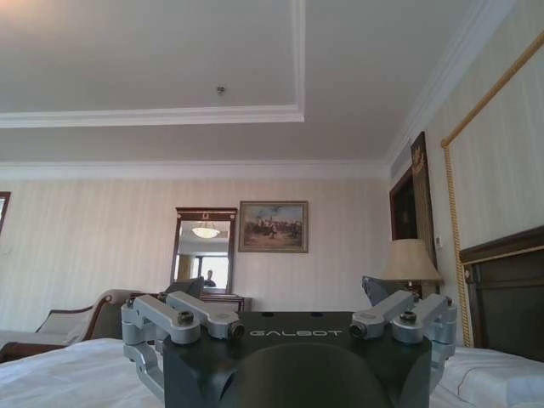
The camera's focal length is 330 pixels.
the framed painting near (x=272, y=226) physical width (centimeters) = 77.8
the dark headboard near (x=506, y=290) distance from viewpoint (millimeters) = 1522
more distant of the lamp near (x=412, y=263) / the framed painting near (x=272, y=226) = framed painting
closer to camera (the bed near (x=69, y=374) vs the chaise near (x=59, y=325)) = bed
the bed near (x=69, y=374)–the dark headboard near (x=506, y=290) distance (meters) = 1.795
